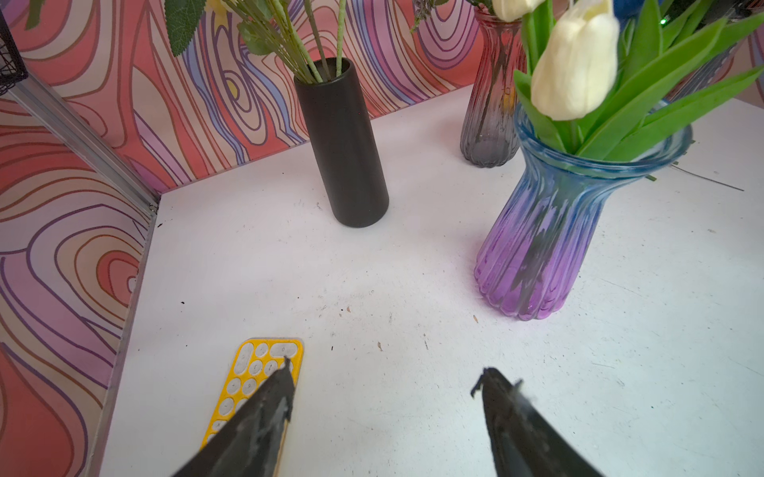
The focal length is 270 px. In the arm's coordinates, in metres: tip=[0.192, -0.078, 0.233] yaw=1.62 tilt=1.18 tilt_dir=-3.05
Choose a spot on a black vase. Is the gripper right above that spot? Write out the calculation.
Black vase: at (332, 105)
Going straight down, the gripper lands at: (408, 444)
Error right in the image ≈ -0.061 m
Error up in the image ≈ 0.272 m
Image right, in the arm's axes = (cos(yaw), sin(yaw)) = (cos(1.62), sin(1.62)) = (-0.049, 0.999)
Image up, in the arm's axes = (-sin(yaw), cos(yaw)) = (-0.999, -0.049)
Move = error right · image right + error up · image up = -0.061 · (-0.049, 0.999) + 0.272 · (-0.999, -0.049) = (-0.269, -0.074) m
New position = tip + move = (0.192, -0.078) + (-0.269, -0.074) = (-0.077, -0.152) m
Length of the move = √((-0.269)² + (-0.074)²) = 0.279 m
Lined up (within 0.02 m)? 0.279 ≥ 0.02, so no
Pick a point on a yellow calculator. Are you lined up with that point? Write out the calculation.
Yellow calculator: at (261, 353)
Going straight down, the gripper lands at: (408, 444)
Error right in the image ≈ -0.178 m
Error up in the image ≈ 0.087 m
Image right, in the arm's axes = (cos(yaw), sin(yaw)) = (cos(1.62), sin(1.62)) = (-0.049, 0.999)
Image up, in the arm's axes = (-sin(yaw), cos(yaw)) = (-0.999, -0.049)
Move = error right · image right + error up · image up = -0.178 · (-0.049, 0.999) + 0.087 · (-0.999, -0.049) = (-0.078, -0.182) m
New position = tip + move = (0.192, -0.078) + (-0.078, -0.182) = (0.114, -0.260) m
Length of the move = √((-0.078)² + (-0.182)²) = 0.198 m
Lined up (within 0.02 m)? 0.198 ≥ 0.02, so no
